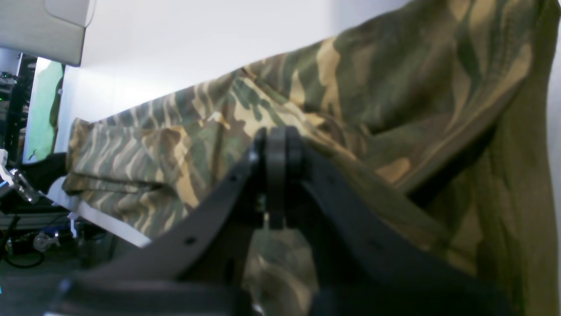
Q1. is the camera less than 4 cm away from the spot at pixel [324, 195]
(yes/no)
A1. No

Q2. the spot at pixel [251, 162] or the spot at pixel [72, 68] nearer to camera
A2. spot at pixel [251, 162]

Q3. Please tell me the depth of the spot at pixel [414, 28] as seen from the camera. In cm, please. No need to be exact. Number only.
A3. 13

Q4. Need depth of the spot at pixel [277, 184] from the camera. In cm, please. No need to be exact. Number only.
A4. 9

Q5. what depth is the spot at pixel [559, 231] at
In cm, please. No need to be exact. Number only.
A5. 10

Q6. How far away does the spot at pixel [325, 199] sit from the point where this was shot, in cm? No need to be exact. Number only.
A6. 7

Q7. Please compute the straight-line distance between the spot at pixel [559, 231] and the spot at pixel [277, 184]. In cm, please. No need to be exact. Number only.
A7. 12

